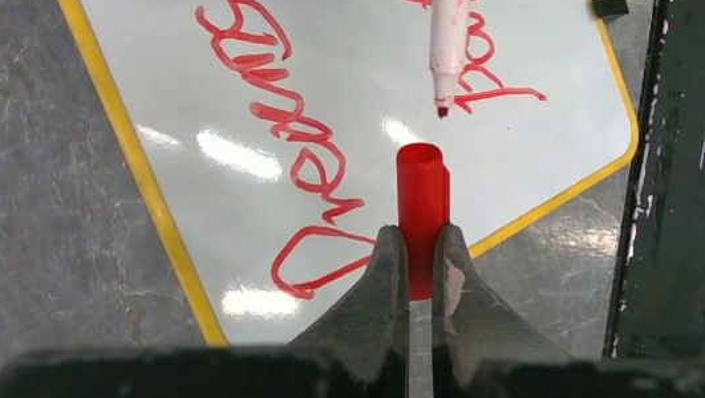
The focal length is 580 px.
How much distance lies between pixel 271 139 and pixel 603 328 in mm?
287

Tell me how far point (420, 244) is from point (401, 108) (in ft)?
0.463

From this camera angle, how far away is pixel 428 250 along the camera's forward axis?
0.124 m

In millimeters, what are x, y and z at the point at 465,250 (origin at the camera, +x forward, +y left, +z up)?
(124, -25, -11)

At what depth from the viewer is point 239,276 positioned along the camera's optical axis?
0.228m

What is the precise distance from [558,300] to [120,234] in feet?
1.059

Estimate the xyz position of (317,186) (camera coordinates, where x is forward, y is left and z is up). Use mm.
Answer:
(245, 13, 6)

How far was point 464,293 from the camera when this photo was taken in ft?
0.321

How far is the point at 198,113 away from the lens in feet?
0.743

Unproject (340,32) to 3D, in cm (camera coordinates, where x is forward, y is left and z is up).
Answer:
(25.5, 0.5, 7.4)

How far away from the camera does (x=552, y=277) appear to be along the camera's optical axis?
1.295 ft

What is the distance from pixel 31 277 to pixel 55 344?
0.054m

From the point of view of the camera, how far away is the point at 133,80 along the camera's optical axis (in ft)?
0.713

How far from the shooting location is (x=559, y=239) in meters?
0.389

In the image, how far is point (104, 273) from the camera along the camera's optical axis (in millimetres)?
459

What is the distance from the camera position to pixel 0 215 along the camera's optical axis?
46.6cm

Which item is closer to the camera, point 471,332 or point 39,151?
point 471,332

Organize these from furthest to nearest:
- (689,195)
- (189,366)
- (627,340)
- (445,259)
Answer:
(627,340), (689,195), (445,259), (189,366)

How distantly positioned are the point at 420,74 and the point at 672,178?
0.699 ft

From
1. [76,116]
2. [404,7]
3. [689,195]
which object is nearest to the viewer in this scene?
[404,7]

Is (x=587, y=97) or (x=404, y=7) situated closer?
(x=404, y=7)

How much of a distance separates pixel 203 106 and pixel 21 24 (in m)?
0.288

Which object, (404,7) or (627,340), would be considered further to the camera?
(627,340)
